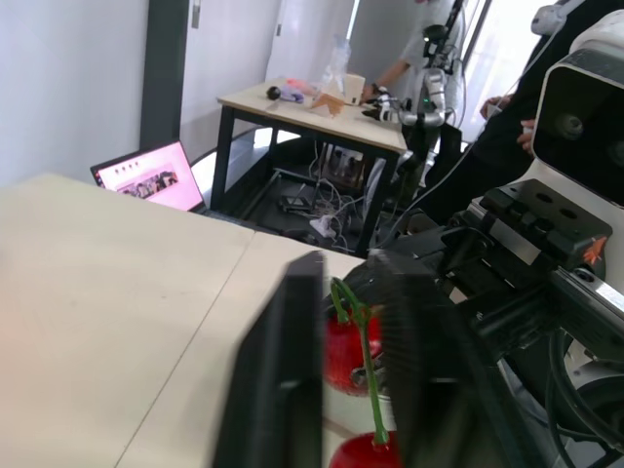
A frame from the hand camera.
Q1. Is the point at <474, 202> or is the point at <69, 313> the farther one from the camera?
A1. point at <69, 313>

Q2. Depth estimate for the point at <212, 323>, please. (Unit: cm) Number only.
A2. 45.3

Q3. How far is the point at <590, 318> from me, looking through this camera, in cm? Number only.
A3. 11.7

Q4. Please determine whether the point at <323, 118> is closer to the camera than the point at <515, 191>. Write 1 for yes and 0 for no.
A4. 0

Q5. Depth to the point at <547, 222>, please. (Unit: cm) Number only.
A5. 13.2

